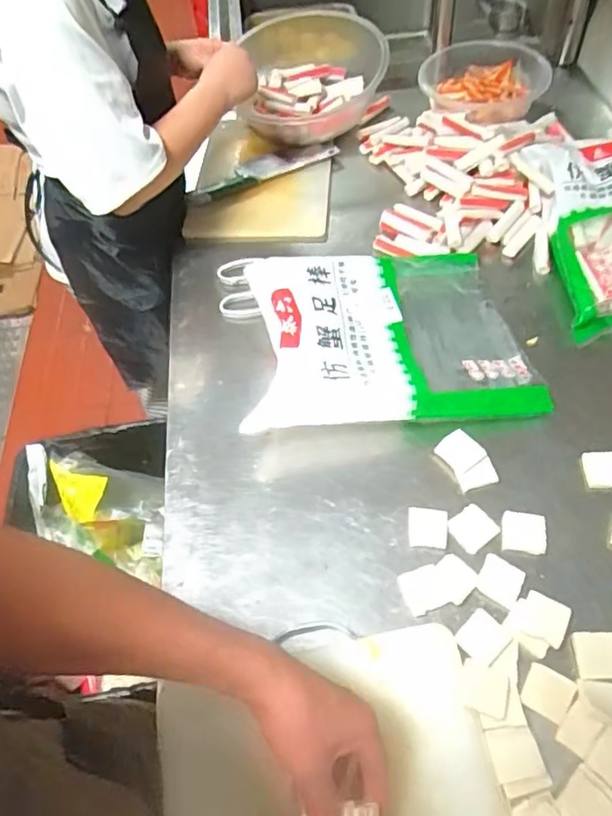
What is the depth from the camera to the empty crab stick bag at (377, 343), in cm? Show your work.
Edges: (238, 428), (552, 408)
Actual size across the line of sight ≈ 40.8 cm
Size in pixels = sqrt((552 - 238)^2 + (428 - 408)^2) = 315 px
Focal length ≈ 590 px
Distance from the camera = focal length * actual size / size in pixels = 590 * 40.8 / 315 = 76.4 cm
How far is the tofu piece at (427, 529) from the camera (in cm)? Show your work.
Edges: (428, 508), (428, 548)
Actual size across the line of sight ≈ 4.5 cm
Size in pixels = 548 - 508 = 40 px
Distance from the camera = focal length * actual size / size in pixels = 590 * 4.5 / 40 = 66.4 cm
